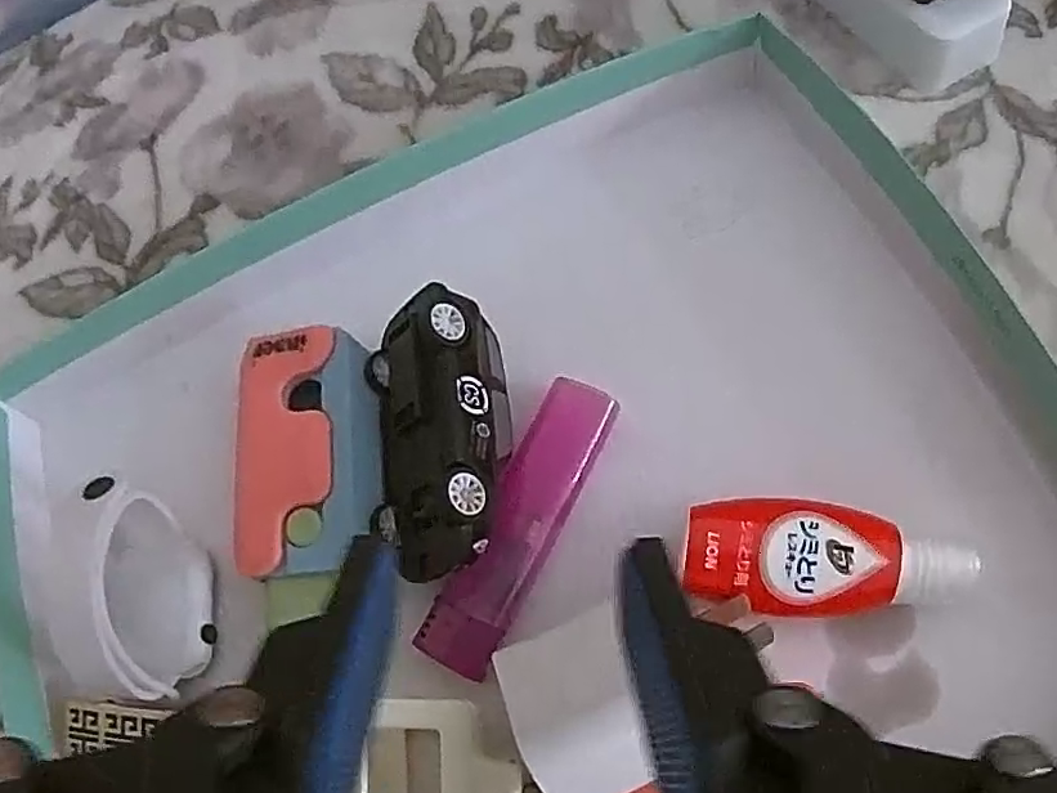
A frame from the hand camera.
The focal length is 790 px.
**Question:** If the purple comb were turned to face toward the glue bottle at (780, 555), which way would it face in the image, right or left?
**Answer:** Right.

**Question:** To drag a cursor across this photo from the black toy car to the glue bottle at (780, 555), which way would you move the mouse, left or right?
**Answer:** Right.

